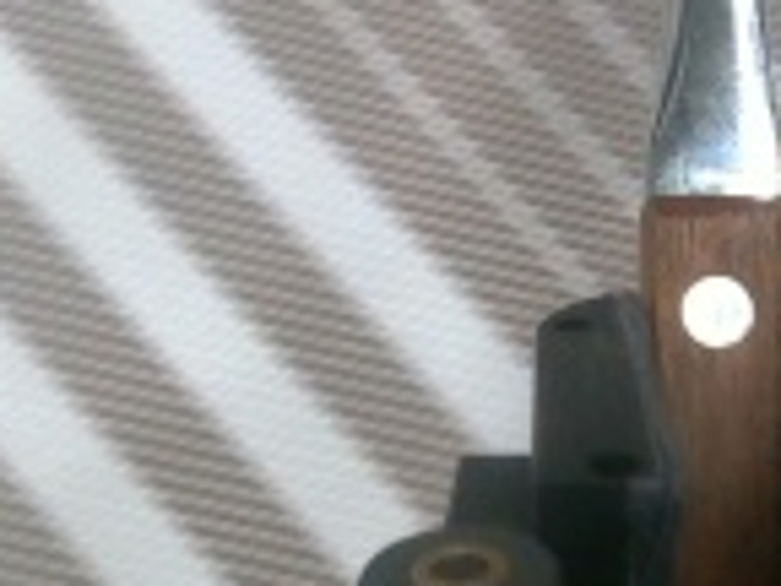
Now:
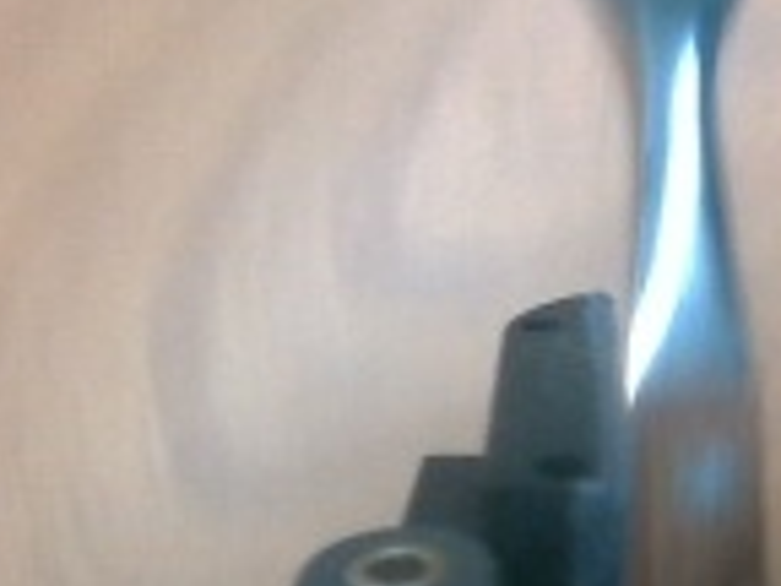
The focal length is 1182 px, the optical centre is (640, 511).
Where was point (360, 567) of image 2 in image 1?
on the gripper
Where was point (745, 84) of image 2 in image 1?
out of view
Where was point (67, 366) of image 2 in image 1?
out of view
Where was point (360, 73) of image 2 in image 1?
out of view
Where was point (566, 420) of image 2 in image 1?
on the gripper
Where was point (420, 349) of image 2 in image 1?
out of view
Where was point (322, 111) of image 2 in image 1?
out of view
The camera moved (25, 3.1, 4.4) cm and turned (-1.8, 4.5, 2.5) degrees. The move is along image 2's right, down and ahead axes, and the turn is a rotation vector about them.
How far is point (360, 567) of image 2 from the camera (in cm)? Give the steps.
In image 1: it moves with the camera, so can't triangulate
Estimated depth: about 7.9 cm
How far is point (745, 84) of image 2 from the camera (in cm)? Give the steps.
In image 1: out of view, so can't triangulate
Estimated depth: about 13.4 cm
